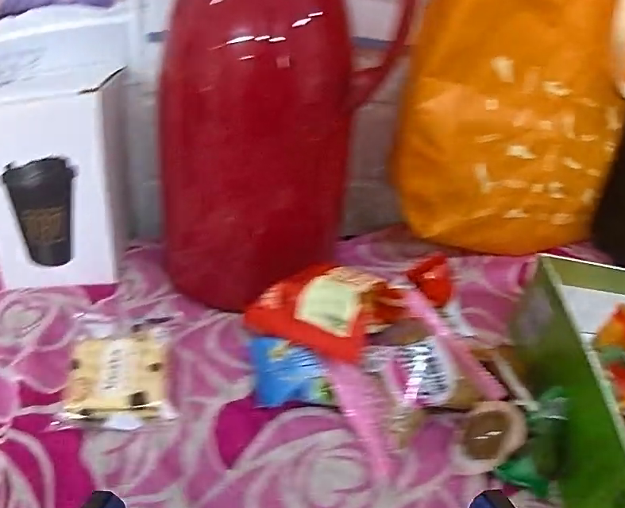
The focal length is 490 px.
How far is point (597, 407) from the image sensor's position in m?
0.218

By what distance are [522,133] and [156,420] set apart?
32.4 cm

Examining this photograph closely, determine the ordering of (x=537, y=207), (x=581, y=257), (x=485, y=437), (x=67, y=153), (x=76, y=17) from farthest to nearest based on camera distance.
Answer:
(x=581, y=257), (x=537, y=207), (x=76, y=17), (x=67, y=153), (x=485, y=437)

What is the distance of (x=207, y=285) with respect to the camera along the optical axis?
33.6 cm

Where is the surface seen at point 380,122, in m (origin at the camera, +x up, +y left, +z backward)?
(0.117, -0.059, -0.418)

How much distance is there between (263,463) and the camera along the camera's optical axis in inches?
9.09

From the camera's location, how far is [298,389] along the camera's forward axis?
0.838 ft

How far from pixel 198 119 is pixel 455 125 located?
166mm

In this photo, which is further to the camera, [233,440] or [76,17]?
[76,17]

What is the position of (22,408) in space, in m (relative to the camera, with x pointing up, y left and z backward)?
(-0.080, 0.165, -0.232)

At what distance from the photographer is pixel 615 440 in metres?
0.197

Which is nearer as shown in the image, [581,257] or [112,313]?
[112,313]

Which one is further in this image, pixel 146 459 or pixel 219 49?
pixel 219 49

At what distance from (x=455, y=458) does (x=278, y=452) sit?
0.100m

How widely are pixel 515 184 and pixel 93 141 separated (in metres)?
0.306

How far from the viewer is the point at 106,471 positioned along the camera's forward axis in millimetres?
212

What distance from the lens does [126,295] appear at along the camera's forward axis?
12.94 inches

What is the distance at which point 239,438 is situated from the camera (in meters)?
0.241

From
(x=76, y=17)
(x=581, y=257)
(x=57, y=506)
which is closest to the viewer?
(x=57, y=506)

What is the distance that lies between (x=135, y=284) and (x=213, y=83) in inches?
6.25

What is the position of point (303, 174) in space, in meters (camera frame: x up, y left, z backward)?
(0.052, 0.005, -0.315)

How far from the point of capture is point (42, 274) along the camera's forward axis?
32.6 cm

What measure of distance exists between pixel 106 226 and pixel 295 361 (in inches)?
6.60
